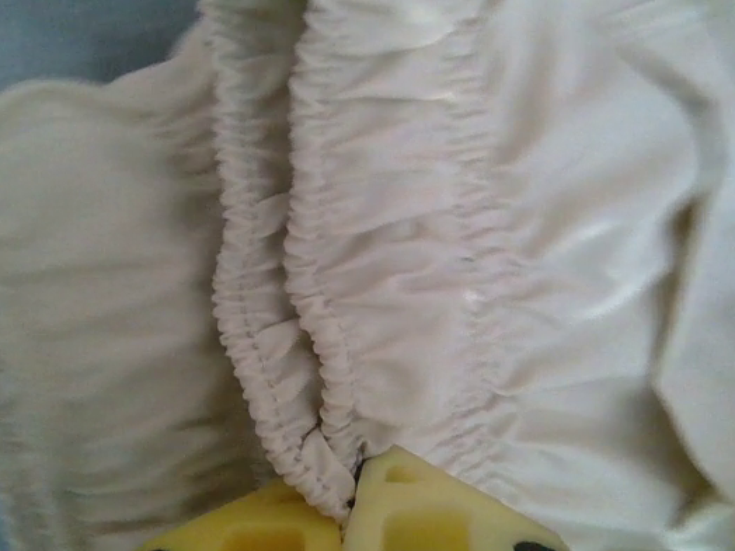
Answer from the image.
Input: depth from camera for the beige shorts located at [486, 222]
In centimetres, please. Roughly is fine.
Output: 13 centimetres
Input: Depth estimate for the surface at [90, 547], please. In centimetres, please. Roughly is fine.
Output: 10 centimetres
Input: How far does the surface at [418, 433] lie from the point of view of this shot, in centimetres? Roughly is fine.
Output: 11 centimetres
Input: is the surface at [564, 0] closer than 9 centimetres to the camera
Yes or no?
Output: no
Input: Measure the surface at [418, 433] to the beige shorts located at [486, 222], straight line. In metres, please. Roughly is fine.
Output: 0.05 metres
